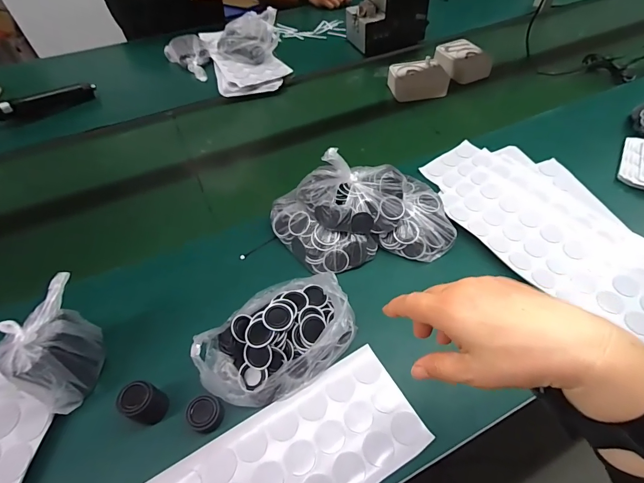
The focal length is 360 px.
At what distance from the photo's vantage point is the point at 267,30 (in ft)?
2.887

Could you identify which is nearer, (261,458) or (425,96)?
(261,458)

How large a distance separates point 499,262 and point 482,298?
37.5 centimetres

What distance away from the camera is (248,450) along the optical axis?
1.359ft

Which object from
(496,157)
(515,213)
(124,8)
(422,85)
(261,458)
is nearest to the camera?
(261,458)

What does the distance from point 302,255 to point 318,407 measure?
222 mm

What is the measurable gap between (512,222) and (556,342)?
442 mm

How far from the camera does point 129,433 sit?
43.4 centimetres

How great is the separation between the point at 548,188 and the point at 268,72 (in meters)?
0.683

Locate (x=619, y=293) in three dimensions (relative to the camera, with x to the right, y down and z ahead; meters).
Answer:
(0.438, 0.077, 0.505)

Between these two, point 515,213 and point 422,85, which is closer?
point 515,213

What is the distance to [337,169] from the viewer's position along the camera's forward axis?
1.760 feet

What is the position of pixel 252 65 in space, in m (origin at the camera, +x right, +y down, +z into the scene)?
(-0.175, -0.446, 0.929)

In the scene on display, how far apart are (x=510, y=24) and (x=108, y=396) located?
4.141 ft

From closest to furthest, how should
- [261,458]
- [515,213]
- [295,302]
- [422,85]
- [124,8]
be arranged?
[261,458] → [295,302] → [515,213] → [422,85] → [124,8]

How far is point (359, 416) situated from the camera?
43.3 cm

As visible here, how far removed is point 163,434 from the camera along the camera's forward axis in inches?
16.90

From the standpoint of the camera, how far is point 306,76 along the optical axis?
0.925m

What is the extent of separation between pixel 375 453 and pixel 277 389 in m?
0.138

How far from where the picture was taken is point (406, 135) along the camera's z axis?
2.581 feet

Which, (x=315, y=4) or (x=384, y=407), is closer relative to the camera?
(x=384, y=407)

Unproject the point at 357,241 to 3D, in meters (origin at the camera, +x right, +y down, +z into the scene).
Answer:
(0.056, 0.000, 0.547)

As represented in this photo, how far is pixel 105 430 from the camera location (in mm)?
436
